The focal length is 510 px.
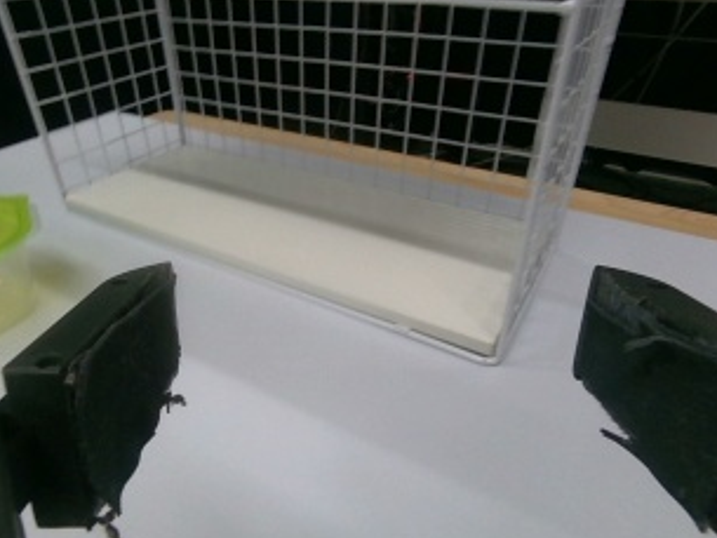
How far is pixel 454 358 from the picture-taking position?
0.307 meters

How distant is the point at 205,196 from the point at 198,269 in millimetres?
97

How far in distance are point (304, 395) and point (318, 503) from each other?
2.53 inches

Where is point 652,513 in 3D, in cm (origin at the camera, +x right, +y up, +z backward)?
(12.7, -10.6, -22.9)

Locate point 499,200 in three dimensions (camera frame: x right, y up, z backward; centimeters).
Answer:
(12.8, 6.2, -47.7)

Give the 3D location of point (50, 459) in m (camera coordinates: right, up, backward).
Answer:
(-0.039, -0.024, -0.063)

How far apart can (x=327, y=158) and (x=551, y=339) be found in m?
0.324

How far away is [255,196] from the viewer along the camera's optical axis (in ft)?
1.469

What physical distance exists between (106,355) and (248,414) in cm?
21.0

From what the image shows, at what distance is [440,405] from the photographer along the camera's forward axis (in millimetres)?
276

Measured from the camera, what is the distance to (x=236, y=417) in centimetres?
26.5

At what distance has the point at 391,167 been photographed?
541 mm

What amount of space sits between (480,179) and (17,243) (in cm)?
40.4

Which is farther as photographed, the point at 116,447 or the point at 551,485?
the point at 551,485

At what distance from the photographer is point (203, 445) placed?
0.818 feet

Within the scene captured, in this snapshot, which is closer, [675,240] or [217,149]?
[675,240]

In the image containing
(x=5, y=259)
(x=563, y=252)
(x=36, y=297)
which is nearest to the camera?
(x=5, y=259)

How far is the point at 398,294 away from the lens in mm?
333

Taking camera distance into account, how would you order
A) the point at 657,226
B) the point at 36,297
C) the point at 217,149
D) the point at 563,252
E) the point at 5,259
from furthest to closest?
the point at 217,149, the point at 657,226, the point at 563,252, the point at 36,297, the point at 5,259

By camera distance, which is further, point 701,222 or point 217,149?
point 217,149

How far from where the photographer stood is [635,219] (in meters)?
0.471

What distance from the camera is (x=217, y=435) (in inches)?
10.01

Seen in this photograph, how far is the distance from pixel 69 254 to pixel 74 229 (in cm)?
4.3
